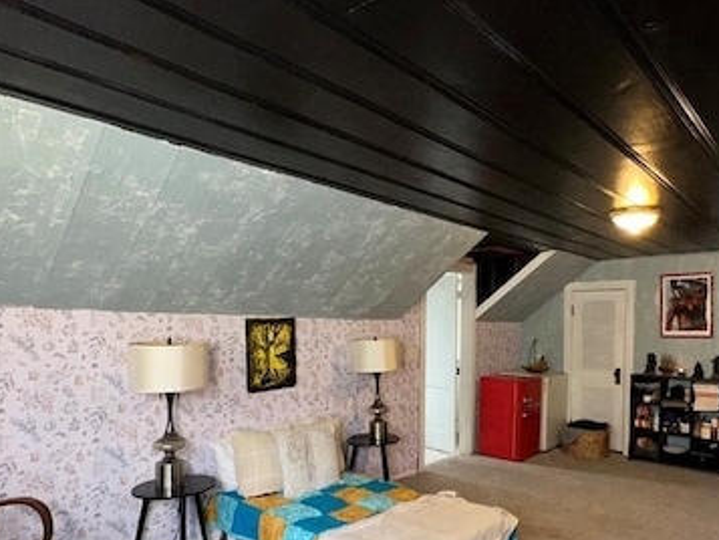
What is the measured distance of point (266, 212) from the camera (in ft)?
10.3

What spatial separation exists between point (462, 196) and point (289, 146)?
1.17 meters

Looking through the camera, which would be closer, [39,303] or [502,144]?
[502,144]

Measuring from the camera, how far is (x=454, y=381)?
5856mm

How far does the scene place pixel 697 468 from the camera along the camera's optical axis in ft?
15.6

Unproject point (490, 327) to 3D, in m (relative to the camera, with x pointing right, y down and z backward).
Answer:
(1.56, 0.68, -6.11)

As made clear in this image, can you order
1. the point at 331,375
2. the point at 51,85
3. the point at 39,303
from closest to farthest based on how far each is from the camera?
the point at 51,85 → the point at 39,303 → the point at 331,375

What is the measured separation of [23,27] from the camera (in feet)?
5.59

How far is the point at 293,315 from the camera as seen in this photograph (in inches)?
165

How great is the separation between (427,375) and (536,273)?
174 cm

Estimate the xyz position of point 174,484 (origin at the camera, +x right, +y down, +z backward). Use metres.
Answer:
(-1.03, 1.24, -3.14)

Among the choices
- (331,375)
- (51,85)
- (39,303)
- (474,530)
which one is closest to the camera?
(51,85)

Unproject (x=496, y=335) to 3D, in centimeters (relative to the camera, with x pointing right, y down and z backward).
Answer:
(165, 79, -619)

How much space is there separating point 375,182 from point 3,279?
184 cm

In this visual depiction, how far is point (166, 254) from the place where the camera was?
3.11m

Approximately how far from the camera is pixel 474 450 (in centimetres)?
573

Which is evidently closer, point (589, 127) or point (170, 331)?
point (589, 127)

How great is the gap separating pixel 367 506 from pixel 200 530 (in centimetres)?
118

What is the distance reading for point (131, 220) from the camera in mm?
2840

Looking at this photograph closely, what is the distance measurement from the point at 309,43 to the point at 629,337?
5197 millimetres

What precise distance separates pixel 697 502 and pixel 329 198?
12.3 feet

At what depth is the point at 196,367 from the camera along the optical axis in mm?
3174

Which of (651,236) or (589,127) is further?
(651,236)
